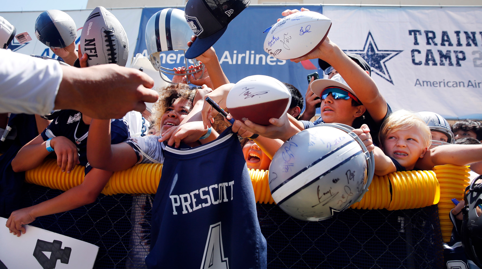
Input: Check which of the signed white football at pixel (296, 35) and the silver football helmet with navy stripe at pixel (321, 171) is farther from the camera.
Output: the signed white football
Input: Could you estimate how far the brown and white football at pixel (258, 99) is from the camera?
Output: around 106.8 centimeters
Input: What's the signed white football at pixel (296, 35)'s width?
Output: around 16.0 centimeters
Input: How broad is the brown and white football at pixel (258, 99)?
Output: around 15.6 centimeters
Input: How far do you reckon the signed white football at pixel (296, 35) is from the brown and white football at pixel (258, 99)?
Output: around 37.1 centimeters
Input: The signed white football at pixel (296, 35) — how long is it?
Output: around 26.8 centimeters
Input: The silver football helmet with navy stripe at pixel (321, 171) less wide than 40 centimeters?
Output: yes
